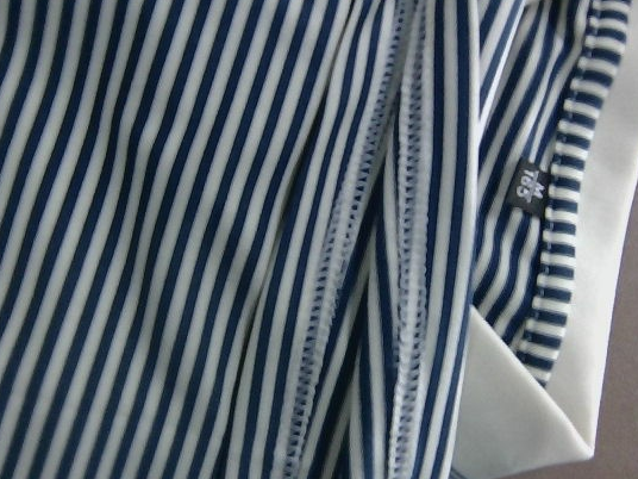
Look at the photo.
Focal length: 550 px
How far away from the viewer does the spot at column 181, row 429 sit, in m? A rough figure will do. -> Approximately 0.14 meters.
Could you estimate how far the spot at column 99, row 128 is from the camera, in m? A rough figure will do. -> It's about 0.14 meters away.
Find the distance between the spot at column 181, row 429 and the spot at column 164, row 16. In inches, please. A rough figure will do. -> Just about 4 inches.
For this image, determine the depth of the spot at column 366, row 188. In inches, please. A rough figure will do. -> Depth: 6 inches.
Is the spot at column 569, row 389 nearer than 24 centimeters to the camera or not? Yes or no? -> Yes.
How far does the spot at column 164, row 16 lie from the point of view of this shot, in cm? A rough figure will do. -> Roughly 13 centimeters.
